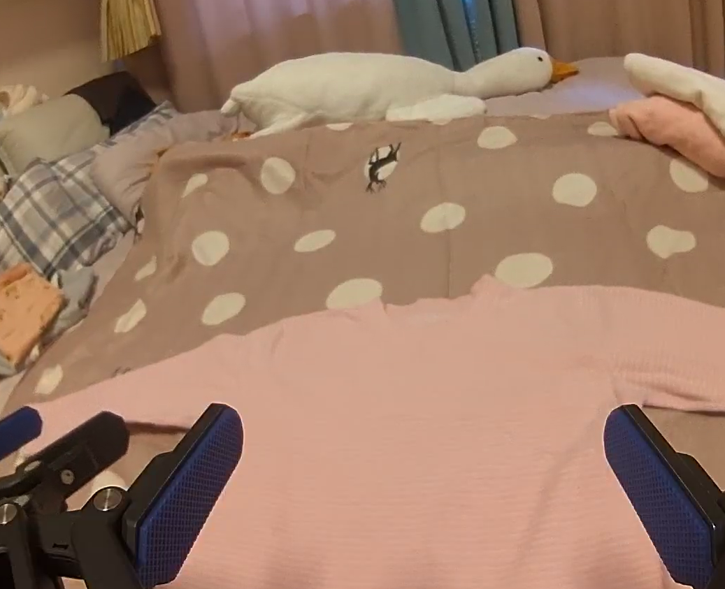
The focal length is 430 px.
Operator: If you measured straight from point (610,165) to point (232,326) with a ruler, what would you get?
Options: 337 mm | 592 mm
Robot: 592 mm
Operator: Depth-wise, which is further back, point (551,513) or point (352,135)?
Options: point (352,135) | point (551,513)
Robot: point (352,135)
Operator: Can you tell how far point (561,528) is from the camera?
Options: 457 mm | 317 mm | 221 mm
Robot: 221 mm
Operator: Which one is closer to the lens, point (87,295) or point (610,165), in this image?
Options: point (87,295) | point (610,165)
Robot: point (610,165)
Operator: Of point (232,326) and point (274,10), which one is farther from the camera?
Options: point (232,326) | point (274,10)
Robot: point (274,10)
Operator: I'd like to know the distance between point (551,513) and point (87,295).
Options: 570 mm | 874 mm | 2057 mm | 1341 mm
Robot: 874 mm
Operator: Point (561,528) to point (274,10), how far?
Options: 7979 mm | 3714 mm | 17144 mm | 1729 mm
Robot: 1729 mm
